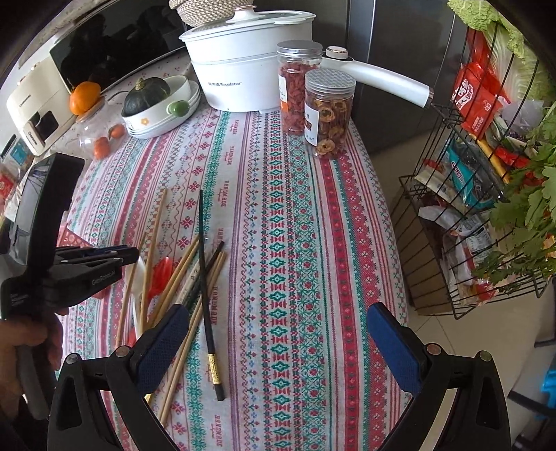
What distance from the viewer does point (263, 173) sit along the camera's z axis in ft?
0.906

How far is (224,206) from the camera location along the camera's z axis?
0.261 m

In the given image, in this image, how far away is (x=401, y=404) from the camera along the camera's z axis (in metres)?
0.146

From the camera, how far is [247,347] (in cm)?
19.3

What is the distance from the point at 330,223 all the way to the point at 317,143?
110 mm

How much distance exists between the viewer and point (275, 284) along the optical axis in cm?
21.7

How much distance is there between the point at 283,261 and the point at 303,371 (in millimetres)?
116

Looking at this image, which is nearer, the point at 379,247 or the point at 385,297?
the point at 385,297

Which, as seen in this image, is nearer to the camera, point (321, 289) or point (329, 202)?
point (321, 289)

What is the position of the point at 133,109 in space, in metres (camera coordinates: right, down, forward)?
(-0.271, -0.250, 0.269)

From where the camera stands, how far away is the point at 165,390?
0.567ft

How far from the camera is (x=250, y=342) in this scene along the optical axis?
195mm

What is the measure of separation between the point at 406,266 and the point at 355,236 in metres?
0.309

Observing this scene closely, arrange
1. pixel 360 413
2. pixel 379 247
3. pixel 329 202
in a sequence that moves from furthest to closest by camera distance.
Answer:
pixel 329 202
pixel 379 247
pixel 360 413

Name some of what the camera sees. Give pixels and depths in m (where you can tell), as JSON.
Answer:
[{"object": "patterned tablecloth", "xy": [278, 243], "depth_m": 0.234}, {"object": "wire rack", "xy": [469, 208]}, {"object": "dark green squash", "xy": [146, 95], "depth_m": 0.263}, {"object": "glass jar", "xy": [101, 132]}, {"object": "white bowl", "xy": [163, 111], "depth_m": 0.284}, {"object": "white electric pot", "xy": [243, 69], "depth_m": 0.236}]

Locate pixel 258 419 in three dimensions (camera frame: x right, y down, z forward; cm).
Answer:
(-2.1, 17.3, 15.8)

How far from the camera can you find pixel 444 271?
298 mm

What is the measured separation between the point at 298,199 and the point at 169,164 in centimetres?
22.2
